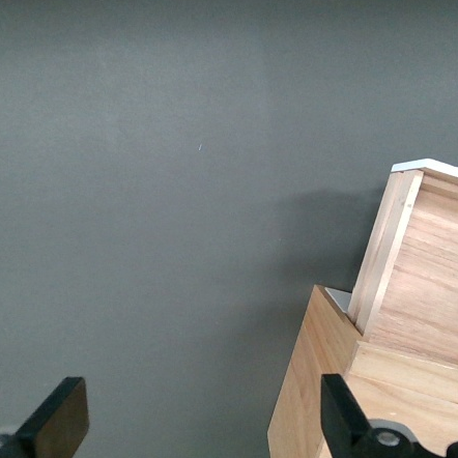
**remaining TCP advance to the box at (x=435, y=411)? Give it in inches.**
approx. 8.7 in

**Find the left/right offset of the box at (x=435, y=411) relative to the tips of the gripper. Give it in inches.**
8.4 in to the right

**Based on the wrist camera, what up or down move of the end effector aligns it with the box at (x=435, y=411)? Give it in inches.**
4.7 in down

